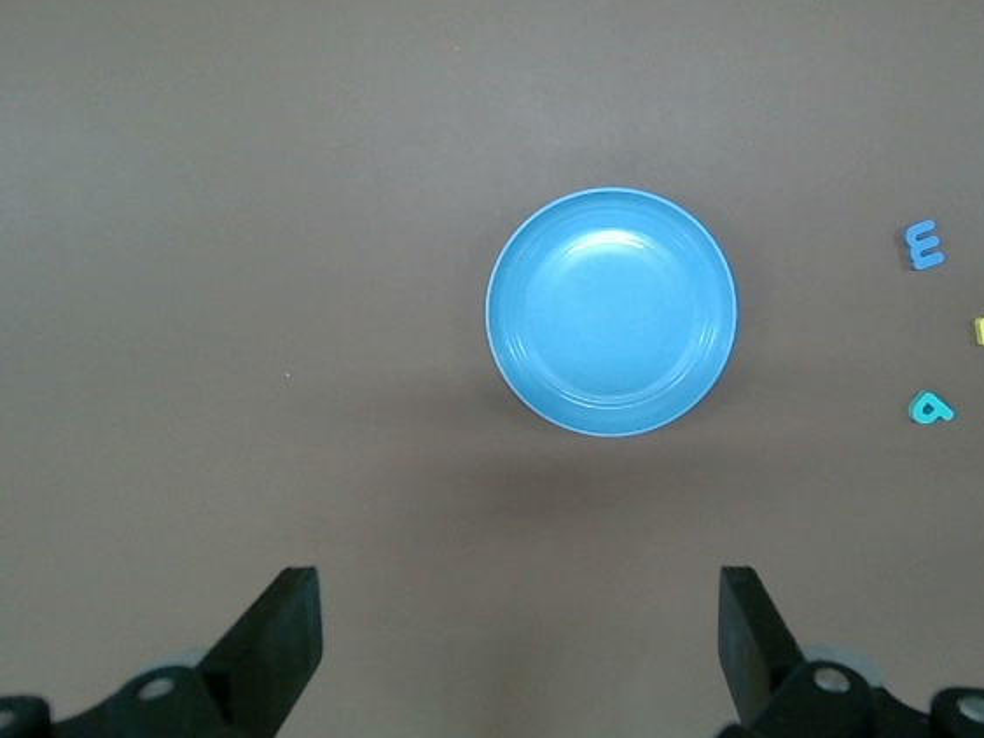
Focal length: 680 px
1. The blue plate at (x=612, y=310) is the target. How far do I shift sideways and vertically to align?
right by 5 cm, then up by 4 cm
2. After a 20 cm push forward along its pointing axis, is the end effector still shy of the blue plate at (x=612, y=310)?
yes
